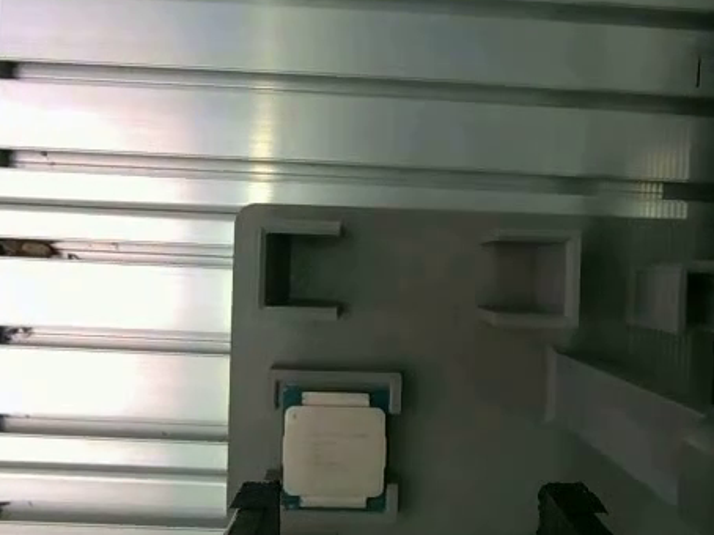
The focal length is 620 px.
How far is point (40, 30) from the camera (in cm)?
27.7
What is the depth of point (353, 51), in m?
0.281
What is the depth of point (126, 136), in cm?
27.8
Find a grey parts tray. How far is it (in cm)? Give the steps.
Pixel: (434, 309)
Endpoints: (231, 377), (544, 389)
Span in the image = sqrt((544 - 231)**2 + (389 - 377)**2) = 313 px
Real span ~ 13.9 cm
Depth = focal length * real span / span in the image = 620 * 13.9 / 313 = 27.5 cm
